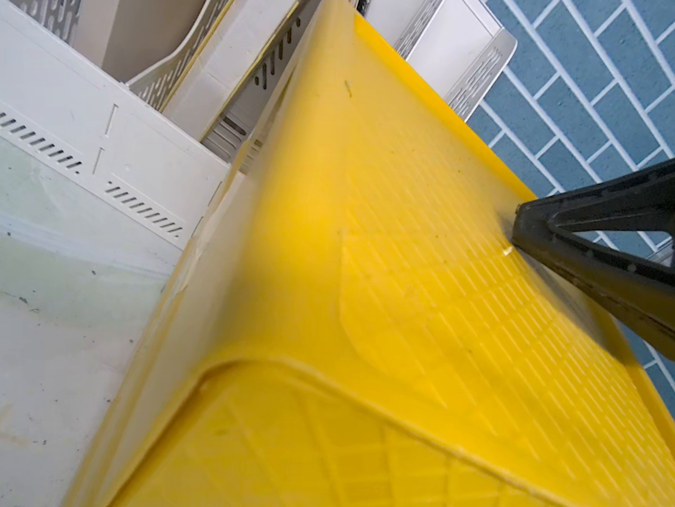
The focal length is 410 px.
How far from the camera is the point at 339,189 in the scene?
91 mm

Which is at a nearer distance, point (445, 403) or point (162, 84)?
point (445, 403)

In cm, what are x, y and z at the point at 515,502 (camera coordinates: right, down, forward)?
(3.3, 4.3, 6.8)

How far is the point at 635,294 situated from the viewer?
0.395 ft

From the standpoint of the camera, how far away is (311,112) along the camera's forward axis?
0.108 meters

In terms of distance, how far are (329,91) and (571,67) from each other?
0.527 meters

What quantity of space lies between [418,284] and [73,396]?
0.240 meters

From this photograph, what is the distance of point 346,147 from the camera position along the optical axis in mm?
108

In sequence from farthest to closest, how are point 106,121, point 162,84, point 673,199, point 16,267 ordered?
1. point 162,84
2. point 106,121
3. point 16,267
4. point 673,199

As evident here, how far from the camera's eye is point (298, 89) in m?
0.121

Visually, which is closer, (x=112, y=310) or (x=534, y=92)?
(x=112, y=310)

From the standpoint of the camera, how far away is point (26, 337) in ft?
0.814

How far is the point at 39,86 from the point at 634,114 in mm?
644

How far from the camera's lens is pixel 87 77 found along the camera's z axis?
0.304 metres

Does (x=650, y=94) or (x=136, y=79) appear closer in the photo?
(x=136, y=79)

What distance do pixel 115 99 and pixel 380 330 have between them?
304 millimetres

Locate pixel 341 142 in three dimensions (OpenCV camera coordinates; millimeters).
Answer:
(1, -25, 107)

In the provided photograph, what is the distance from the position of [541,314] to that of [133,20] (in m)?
0.325

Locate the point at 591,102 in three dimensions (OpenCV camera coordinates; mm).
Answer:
(331, -178, 546)

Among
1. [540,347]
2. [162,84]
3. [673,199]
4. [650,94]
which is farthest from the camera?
[650,94]

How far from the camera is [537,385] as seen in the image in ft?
0.313

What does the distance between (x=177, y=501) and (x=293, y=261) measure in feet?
0.156

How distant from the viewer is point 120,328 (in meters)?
0.286
